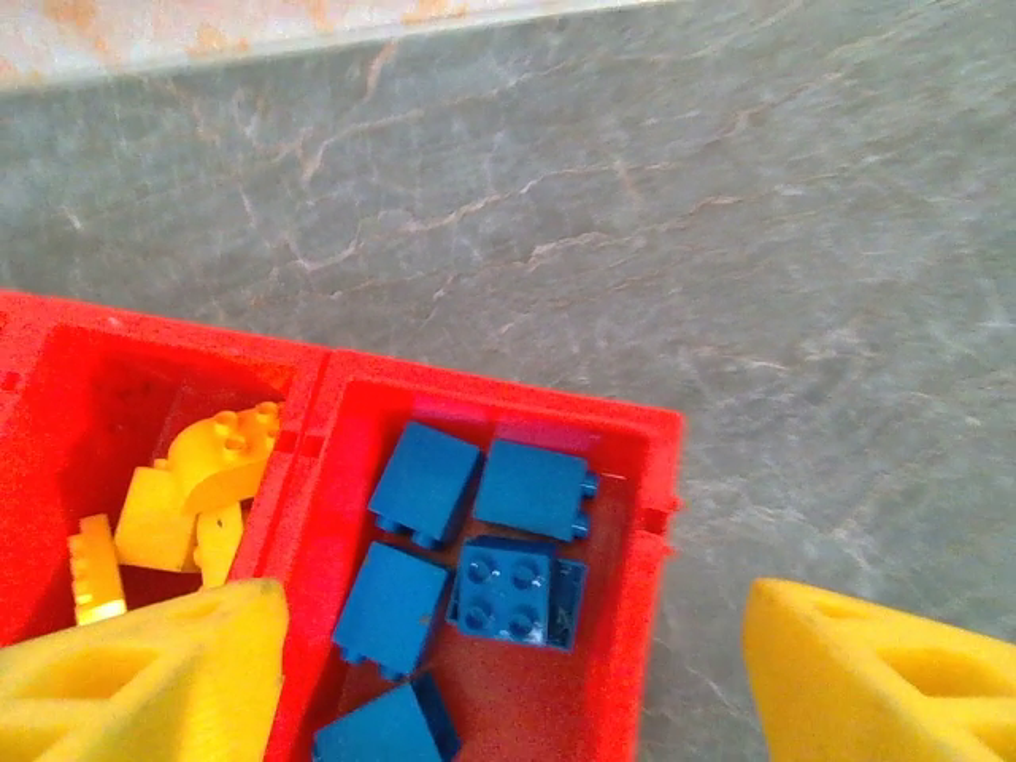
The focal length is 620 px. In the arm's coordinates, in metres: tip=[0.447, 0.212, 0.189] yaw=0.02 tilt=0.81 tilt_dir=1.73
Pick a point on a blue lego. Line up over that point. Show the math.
Blue lego: at (421, 492)
Going straight down, the gripper lands at: (572, 602)
Error right in the picture ~ -0.056 m
Error up in the picture ~ 0.040 m
Picture right, in the arm's axes = (cos(yaw), sin(yaw)) = (cos(0.02), sin(0.02)) = (1.000, 0.020)
Picture up, in the arm's axes = (-sin(yaw), cos(yaw)) = (-0.020, 1.000)
Move = error right * picture right + error up * picture up = -0.056 * (1.000, 0.020) + 0.040 * (-0.020, 1.000) = (-0.057, 0.039) m
Target = tip + move = (0.447, 0.212) + (-0.057, 0.039) = (0.390, 0.251) m
Distance to move = sqrt((-0.057)**2 + 0.039**2) = 0.069 m
Lined up already (within 0.02 m)? 0.069 >= 0.02, so no
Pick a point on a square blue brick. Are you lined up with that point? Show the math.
Square blue brick: at (516, 594)
Going straight down, the gripper lands at: (572, 602)
Error right in the picture ~ -0.019 m
Error up in the picture ~ 0.003 m
Picture right, in the arm's axes = (cos(yaw), sin(yaw)) = (cos(0.02), sin(0.02)) = (1.000, 0.020)
Picture up, in the arm's axes = (-sin(yaw), cos(yaw)) = (-0.020, 1.000)
Move = error right * picture right + error up * picture up = -0.019 * (1.000, 0.020) + 0.003 * (-0.020, 1.000) = (-0.019, 0.003) m
Target = tip + move = (0.447, 0.212) + (-0.019, 0.003) = (0.428, 0.215) m
Distance to move = sqrt((-0.019)**2 + 0.003**2) = 0.019 m
Lined up (within 0.02 m)? 0.019 < 0.02, so yes
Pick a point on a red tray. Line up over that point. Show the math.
Red tray: at (100, 381)
Going straight down, the gripper lands at: (572, 602)
Error right in the picture ~ -0.189 m
Error up in the picture ~ 0.086 m
Picture right, in the arm's axes = (cos(yaw), sin(yaw)) = (cos(0.02), sin(0.02)) = (1.000, 0.020)
Picture up, in the arm's axes = (-sin(yaw), cos(yaw)) = (-0.020, 1.000)
Move = error right * picture right + error up * picture up = -0.189 * (1.000, 0.020) + 0.086 * (-0.020, 1.000) = (-0.191, 0.082) m
Target = tip + move = (0.447, 0.212) + (-0.191, 0.082) = (0.256, 0.294) m
Distance to move = sqrt((-0.191)**2 + 0.082**2) = 0.208 m
Lined up already (within 0.02 m)? 0.208 >= 0.02, so no
